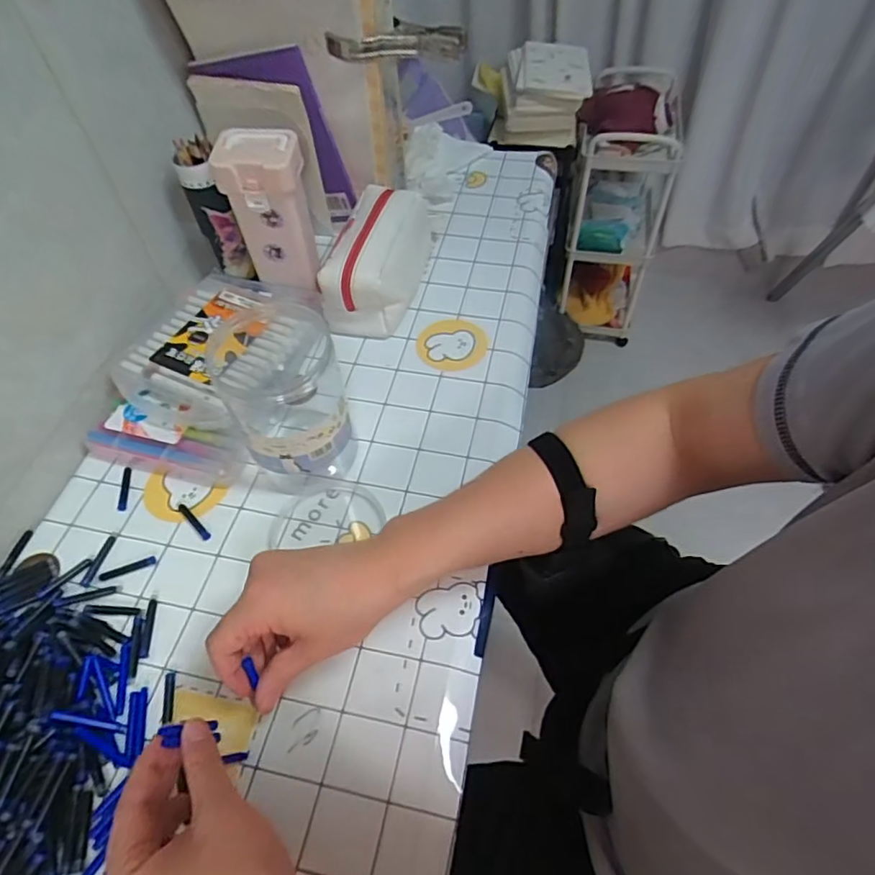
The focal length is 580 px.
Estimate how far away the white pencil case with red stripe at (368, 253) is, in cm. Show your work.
Opposite edges: (415, 191), (337, 333)
True size ≈ 19.2 cm
Apparent size = √((415 - 337)² + (333 - 191)²) = 162 px
Depth = focal length × true size / apparent size = 580 × 19.2 / 162 = 68.7 cm
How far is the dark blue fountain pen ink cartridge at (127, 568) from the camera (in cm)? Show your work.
Opposite edges: (98, 579), (156, 559)
True size ≈ 5.3 cm
Apparent size = √((156 - 98)² + (579 - 559)²) = 61 px
Depth = focal length × true size / apparent size = 580 × 5.3 / 61 = 50.4 cm
